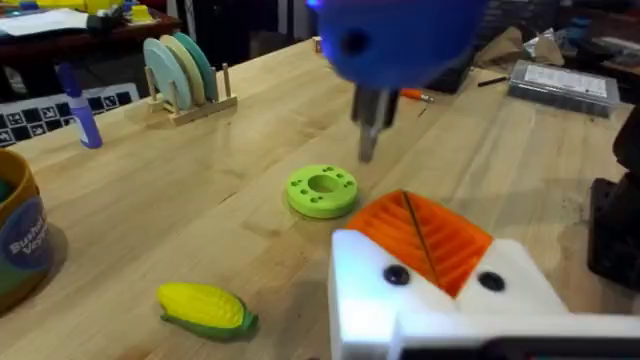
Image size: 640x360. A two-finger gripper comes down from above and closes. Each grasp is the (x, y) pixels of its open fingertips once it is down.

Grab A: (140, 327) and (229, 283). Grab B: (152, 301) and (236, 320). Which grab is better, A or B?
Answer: A

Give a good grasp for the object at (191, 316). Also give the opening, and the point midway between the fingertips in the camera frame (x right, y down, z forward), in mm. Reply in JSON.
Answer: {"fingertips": [[176, 352], [220, 282]], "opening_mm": 71, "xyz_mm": [-100, 112, 312]}

